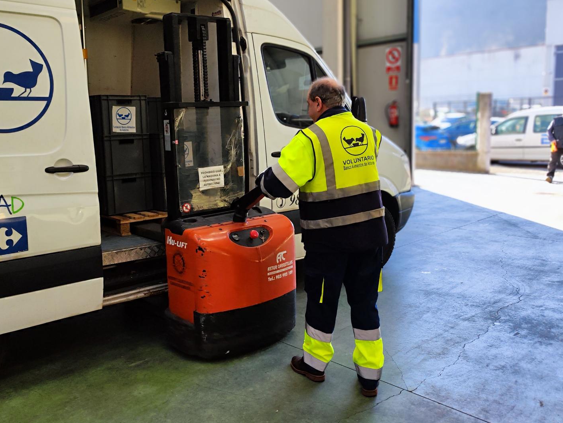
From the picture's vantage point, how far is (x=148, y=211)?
442 centimetres

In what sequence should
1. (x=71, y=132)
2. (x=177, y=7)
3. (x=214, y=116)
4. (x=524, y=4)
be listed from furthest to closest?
(x=524, y=4), (x=177, y=7), (x=214, y=116), (x=71, y=132)

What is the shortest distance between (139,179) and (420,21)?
27.4 ft

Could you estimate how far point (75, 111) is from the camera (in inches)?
120

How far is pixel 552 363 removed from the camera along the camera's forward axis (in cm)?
350

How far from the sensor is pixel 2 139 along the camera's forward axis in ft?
9.08

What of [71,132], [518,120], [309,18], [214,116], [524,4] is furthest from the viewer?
[524,4]

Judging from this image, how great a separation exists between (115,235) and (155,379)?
118 centimetres

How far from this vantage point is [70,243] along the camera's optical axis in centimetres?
302

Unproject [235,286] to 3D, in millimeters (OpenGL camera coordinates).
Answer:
(-291, -468, -3403)

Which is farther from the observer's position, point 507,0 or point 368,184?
point 507,0

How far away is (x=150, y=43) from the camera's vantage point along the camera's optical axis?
454cm

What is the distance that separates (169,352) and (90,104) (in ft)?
6.42

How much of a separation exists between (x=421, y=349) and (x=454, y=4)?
5558cm

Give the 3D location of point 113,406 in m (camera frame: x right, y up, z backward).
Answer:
(-0.93, -1.08, -2.95)

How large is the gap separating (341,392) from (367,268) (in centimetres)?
72

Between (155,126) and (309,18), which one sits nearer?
(155,126)

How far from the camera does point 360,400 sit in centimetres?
306

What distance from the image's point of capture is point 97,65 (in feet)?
14.6

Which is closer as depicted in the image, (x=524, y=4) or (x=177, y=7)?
(x=177, y=7)

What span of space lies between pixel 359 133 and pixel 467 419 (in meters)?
1.60

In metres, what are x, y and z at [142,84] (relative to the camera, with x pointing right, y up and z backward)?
(-1.20, 1.10, -4.61)

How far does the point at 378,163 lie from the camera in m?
5.10
